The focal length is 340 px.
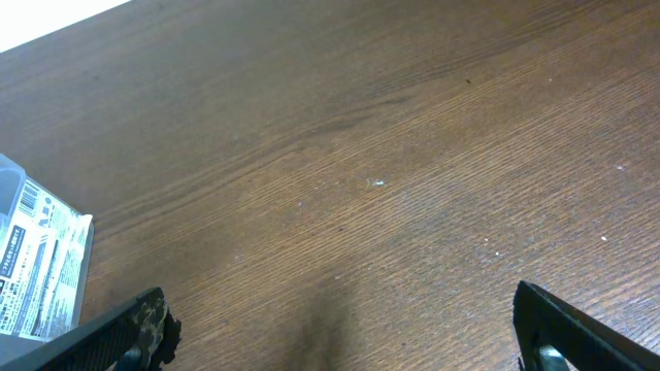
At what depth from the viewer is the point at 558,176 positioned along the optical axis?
217 millimetres

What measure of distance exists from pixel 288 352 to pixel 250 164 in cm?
14.4

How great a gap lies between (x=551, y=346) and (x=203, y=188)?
9.60 inches

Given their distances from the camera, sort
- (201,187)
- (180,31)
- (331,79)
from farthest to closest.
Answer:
(180,31)
(331,79)
(201,187)

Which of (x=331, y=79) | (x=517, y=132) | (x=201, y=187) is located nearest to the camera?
(x=517, y=132)

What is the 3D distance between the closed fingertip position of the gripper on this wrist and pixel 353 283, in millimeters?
111

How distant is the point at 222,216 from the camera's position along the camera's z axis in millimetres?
246

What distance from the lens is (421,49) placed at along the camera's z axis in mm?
312

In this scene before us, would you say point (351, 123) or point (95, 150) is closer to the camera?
point (351, 123)

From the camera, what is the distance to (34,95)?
392mm

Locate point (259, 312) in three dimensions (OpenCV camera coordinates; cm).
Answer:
(-4.1, 7.8, 20.2)

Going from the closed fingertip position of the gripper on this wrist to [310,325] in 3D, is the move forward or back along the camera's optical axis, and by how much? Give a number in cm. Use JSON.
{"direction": "forward", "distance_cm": 9.8}

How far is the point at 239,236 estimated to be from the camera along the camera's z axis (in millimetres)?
234

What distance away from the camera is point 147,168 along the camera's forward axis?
0.29 metres

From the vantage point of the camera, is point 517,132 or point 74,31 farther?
point 74,31

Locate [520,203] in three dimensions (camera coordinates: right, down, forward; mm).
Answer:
(123, 12, 211)

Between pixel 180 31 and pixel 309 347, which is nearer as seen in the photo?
pixel 309 347

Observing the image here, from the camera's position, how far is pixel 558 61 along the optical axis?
273 mm

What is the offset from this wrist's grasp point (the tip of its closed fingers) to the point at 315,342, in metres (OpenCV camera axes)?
(-0.007, 0.054, 0.092)

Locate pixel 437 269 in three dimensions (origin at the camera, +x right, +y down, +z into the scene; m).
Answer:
(0.066, 0.051, 0.198)

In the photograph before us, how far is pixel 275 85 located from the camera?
0.32 meters

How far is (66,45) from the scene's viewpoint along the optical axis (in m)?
0.45

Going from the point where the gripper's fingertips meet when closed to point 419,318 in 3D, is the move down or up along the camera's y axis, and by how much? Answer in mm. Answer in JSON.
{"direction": "down", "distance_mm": 40}

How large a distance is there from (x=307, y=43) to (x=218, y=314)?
0.898 feet

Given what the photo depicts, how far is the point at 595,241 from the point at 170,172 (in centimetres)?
30.3

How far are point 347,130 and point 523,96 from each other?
0.14 metres

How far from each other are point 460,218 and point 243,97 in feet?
0.73
